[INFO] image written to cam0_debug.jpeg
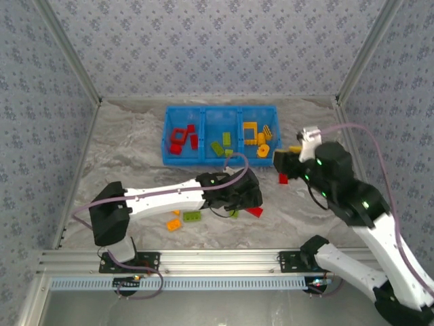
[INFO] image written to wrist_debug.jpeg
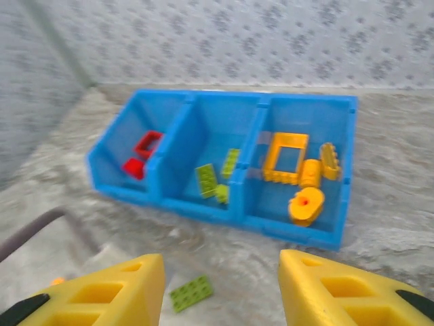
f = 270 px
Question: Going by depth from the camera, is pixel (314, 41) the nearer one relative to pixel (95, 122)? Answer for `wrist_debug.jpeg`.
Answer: Yes.

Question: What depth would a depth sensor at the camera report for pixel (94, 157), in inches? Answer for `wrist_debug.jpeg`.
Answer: That's 20.2 in.

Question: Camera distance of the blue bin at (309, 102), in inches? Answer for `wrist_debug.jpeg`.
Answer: The depth is 18.2 in.

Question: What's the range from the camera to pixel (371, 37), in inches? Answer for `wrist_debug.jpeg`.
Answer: Looks like 20.8 in.

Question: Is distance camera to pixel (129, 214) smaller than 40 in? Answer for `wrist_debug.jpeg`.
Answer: Yes.

